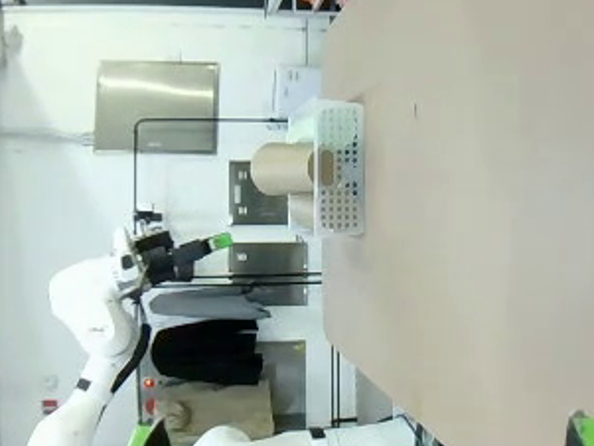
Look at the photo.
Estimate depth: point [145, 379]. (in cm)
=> 422.5 cm.
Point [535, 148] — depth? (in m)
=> 0.514 m.
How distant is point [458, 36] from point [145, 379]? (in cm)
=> 389.3 cm.
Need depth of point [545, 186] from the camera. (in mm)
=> 496 mm.
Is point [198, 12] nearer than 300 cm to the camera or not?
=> No.
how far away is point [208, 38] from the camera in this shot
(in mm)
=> 4347 mm.
